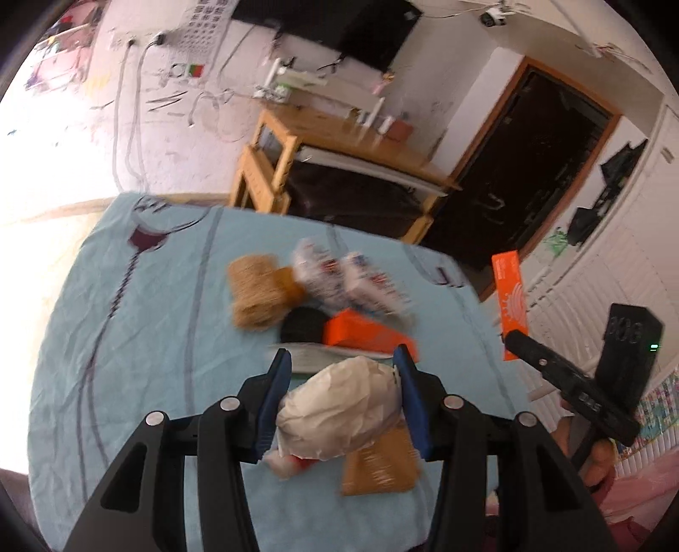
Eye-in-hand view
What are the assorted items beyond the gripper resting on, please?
A light blue patterned cloth.
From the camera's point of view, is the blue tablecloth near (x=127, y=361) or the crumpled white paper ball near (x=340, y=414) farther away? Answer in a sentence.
That's the blue tablecloth.
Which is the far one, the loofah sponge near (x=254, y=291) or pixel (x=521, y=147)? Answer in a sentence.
Pixel (x=521, y=147) is deeper.
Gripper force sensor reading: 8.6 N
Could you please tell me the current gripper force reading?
8.6 N
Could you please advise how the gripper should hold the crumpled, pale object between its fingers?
Gently, to avoid crushing it further.
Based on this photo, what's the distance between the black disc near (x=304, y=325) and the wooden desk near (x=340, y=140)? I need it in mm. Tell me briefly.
About 879 millimetres, straight-line.
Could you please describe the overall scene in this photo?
A black gripper holds a crumpled, whitish object above a surface covered with a light blue cloth, where several other items are piled together. Behind it are a wooden desk, a dark wall-mounted screen and a dark door with a brown frame. On the right, a hand is partly visible near a black device.
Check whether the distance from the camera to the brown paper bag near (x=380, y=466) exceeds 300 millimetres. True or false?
false
